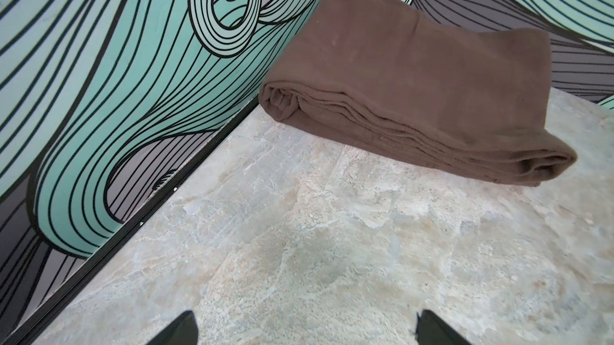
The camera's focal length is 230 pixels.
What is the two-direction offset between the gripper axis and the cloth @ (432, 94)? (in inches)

Right: 6.4 inches, then up: 2.3 inches

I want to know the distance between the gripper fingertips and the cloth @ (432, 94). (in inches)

Approx. 11.8 inches

